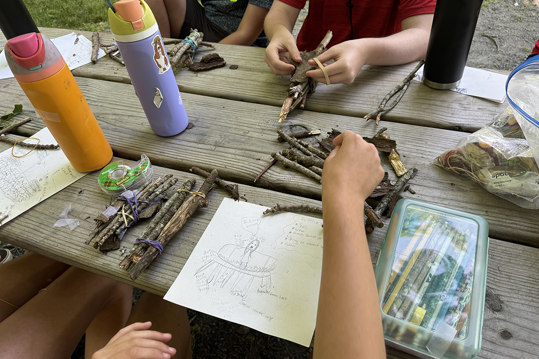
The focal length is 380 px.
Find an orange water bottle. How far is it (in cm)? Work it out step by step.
Location: (58, 100)
Edge pixels: (19, 35), (100, 168)
Size in pixels = sqrt((100 - 19)**2 + (168 - 35)**2) = 156 px
Physical size ~ 20.7 cm
Depth = focal length * physical size / size in pixels = 380 * 20.7 / 156 = 50.4 cm
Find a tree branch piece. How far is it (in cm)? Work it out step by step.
Location: (393, 92)
Edge pixels: (368, 120), (424, 60)
Size in pixels = sqrt((424 - 368)**2 + (120 - 60)**2) = 82 px
Physical size ~ 14.7 cm
Depth = focal length * physical size / size in pixels = 380 * 14.7 / 82 = 68.1 cm
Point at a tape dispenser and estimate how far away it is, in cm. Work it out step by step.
Location: (125, 175)
Edge pixels: (99, 183), (152, 167)
Size in pixels = sqrt((152 - 99)**2 + (183 - 167)**2) = 55 px
Physical size ~ 8.2 cm
Depth = focal length * physical size / size in pixels = 380 * 8.2 / 55 = 56.7 cm
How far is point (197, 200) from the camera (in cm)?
51.5
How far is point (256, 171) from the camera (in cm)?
57.0
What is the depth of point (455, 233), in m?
0.43
